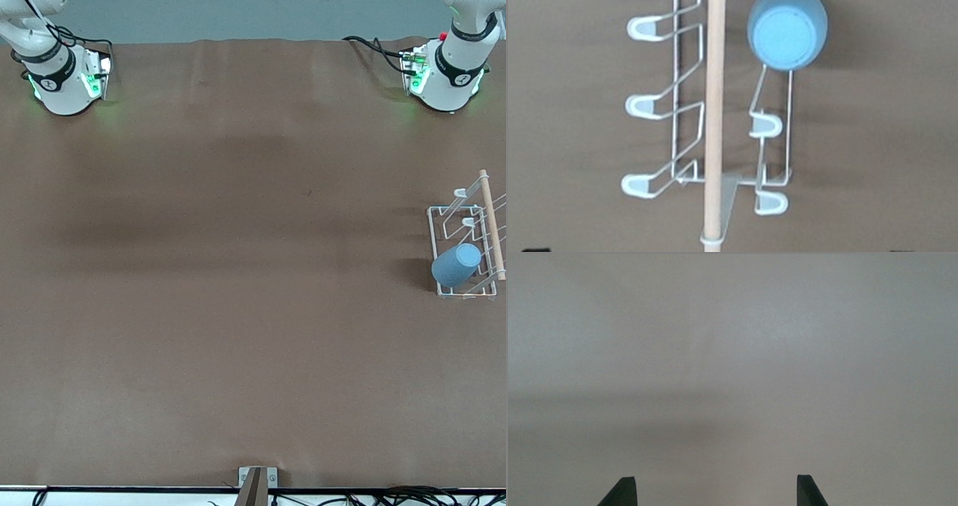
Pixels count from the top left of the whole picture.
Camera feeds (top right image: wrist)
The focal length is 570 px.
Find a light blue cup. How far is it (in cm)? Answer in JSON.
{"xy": [788, 28], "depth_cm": 46.2}
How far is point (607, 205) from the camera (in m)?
0.671
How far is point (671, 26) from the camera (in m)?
0.629
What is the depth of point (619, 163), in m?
0.661
